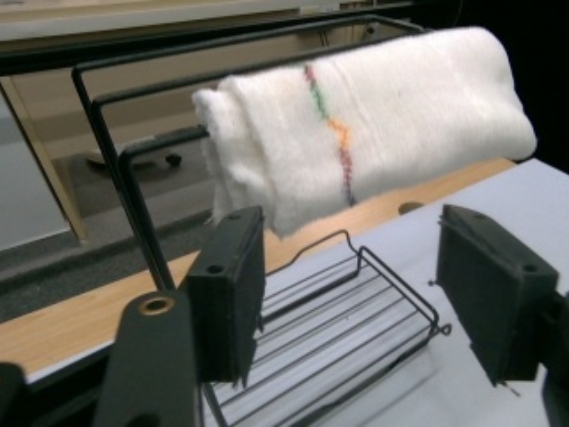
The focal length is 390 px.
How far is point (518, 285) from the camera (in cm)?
7.0
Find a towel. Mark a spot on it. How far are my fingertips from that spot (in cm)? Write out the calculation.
Where the fingertips would meet: pixel (344, 239), depth ≈ 11.4 cm
Towel: pixel (379, 125), depth ≈ 14.3 cm
Forward = object depth − fingertip depth = 14.3 − 11.4 = 2.9 cm
Right of the fingertips ≈ 1.6 cm
Down from the fingertips ≈ -4.0 cm
Distance = √(forward² + right² + down²) = √(2.9² + 1.6² + (-4.0)²) = 5.2 cm
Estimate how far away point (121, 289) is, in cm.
44.0
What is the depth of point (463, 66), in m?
0.162
